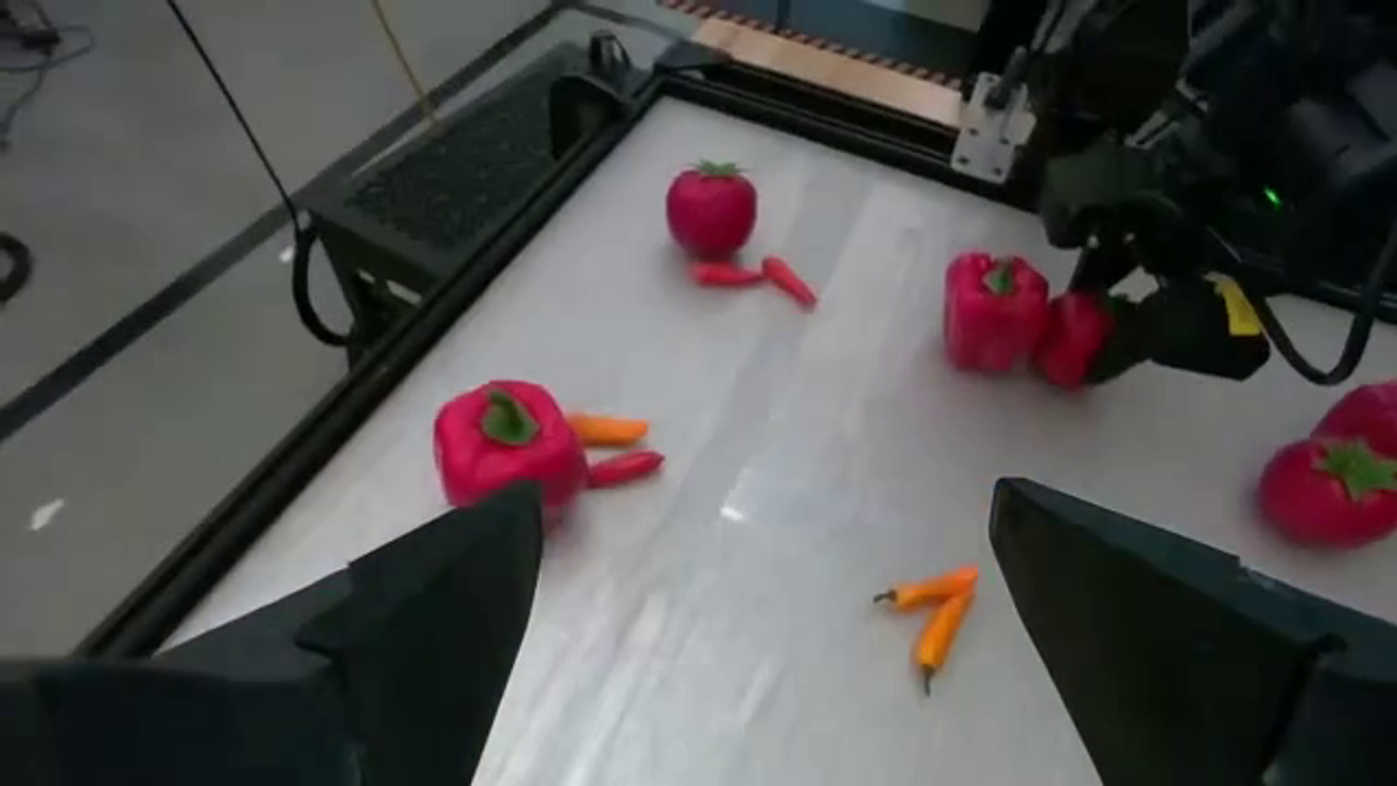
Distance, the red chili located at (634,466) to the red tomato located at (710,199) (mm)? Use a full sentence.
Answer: Measured point to point, the red chili located at (634,466) and the red tomato located at (710,199) are 206 mm apart.
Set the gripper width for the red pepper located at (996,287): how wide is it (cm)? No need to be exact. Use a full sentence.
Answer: For the red pepper located at (996,287), the width is 6 cm.
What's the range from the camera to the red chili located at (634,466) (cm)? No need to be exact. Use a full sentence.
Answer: The distance from the camera to the red chili located at (634,466) is 42 cm.
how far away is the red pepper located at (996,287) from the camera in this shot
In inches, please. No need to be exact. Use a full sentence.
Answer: The range from the camera to the red pepper located at (996,287) is 18 in.
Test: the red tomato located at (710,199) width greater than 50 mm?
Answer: Yep.
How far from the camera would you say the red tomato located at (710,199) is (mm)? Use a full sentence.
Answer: The camera sees the red tomato located at (710,199) at a depth of 504 mm.
